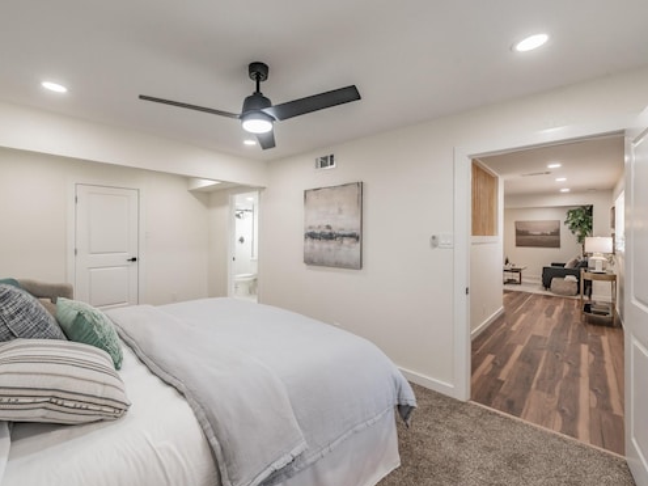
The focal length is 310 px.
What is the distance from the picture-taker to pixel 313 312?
391 cm

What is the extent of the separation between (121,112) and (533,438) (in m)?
4.01

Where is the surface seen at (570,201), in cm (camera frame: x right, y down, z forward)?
(574, -100, 811)

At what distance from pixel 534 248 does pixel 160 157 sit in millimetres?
9325

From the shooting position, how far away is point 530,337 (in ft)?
15.0

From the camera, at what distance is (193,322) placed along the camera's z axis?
2065 millimetres

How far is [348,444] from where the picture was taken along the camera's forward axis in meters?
1.65

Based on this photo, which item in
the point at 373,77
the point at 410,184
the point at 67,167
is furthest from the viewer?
the point at 67,167

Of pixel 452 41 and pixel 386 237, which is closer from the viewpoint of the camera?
pixel 452 41

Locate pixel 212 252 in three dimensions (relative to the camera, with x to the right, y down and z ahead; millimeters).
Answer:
(-1957, 156, 5246)

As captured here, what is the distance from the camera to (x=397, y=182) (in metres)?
3.20

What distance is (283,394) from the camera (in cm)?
132

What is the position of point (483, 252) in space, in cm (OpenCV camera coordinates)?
(222, 12, 473)

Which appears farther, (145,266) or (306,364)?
(145,266)

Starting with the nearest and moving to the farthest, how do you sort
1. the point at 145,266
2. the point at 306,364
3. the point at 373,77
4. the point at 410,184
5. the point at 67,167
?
the point at 306,364
the point at 373,77
the point at 410,184
the point at 67,167
the point at 145,266

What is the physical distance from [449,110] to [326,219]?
1637 millimetres

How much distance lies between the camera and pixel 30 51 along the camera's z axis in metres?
1.64

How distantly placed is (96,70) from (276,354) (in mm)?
2114

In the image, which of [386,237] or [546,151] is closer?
[386,237]

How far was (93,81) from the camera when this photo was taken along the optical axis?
2012mm

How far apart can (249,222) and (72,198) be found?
3.52m

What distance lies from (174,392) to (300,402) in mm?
539

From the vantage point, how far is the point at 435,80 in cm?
222
